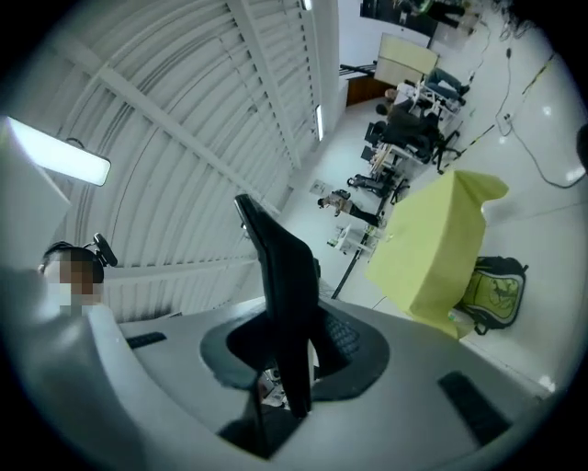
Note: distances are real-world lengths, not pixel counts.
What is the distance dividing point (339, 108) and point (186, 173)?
6165 millimetres

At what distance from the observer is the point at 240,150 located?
228.9 centimetres

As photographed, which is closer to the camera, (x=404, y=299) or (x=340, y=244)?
(x=404, y=299)

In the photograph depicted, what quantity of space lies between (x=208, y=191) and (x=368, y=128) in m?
4.206

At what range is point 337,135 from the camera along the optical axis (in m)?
4.819

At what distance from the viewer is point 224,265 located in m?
3.422

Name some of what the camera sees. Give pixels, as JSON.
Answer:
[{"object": "pale ceiling", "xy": [183, 110]}]

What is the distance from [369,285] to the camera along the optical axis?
9.130ft

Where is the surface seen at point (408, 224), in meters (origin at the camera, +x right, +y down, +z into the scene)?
(0.733, -0.061, 0.746)

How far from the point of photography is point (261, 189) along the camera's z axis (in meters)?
3.647

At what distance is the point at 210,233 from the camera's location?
8.838ft

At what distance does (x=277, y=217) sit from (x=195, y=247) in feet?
10.074

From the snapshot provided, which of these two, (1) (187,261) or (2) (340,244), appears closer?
(1) (187,261)

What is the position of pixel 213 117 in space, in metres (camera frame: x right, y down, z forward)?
(-1.176, -1.691, 1.464)

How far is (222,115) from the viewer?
156.2 centimetres

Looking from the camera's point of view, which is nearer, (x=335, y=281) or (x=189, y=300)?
(x=189, y=300)

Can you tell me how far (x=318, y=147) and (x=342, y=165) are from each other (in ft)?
4.087

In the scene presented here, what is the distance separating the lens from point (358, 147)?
178.74 inches
